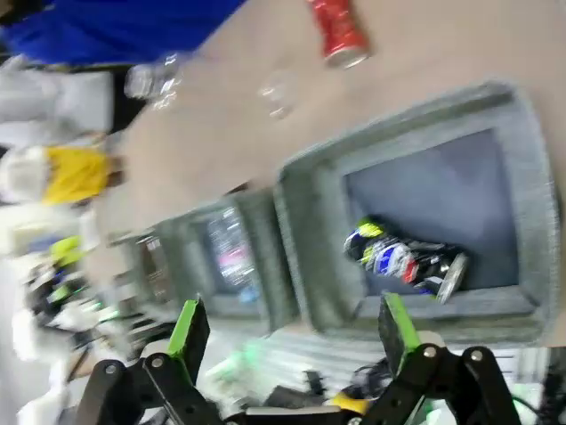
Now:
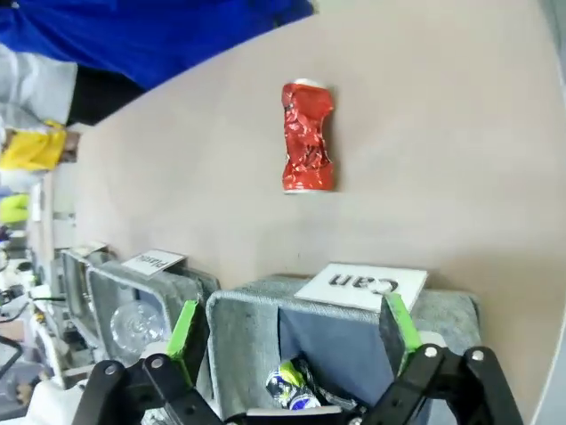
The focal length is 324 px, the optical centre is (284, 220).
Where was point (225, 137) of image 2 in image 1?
[263, 60]
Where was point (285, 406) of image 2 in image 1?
[373, 267]
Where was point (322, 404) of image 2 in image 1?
[411, 249]
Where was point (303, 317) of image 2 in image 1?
[370, 177]
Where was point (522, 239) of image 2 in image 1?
[532, 33]
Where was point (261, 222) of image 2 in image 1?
[311, 111]
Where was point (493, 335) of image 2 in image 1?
[547, 124]
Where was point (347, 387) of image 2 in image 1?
[432, 233]
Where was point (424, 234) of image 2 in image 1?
[453, 58]
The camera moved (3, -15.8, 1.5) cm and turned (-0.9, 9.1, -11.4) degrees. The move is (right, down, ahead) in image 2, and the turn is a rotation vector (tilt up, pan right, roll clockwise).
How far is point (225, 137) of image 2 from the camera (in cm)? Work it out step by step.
In image 1: (263, 60)
Lens distortion: too large to triangulate
Depth by eye ≈ 46.1 cm
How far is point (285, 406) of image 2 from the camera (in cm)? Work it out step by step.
In image 1: (373, 267)
Lens distortion: too large to triangulate
Depth by eye ≈ 33.4 cm
